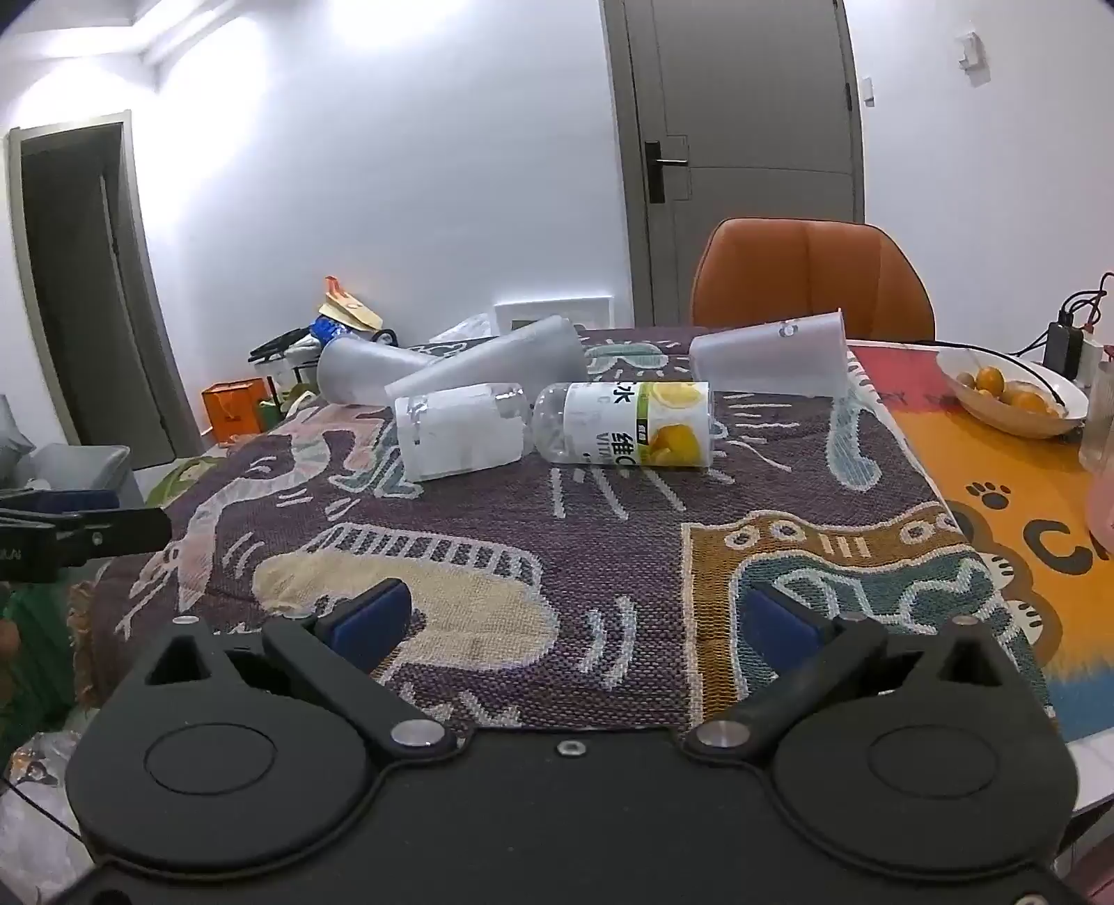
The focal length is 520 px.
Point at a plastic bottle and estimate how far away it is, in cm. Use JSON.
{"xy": [628, 425], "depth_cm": 35.8}
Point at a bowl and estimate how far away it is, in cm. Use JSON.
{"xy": [1011, 419], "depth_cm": 36.8}
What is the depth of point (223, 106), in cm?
160.7
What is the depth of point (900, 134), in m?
1.083
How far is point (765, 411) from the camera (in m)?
0.447
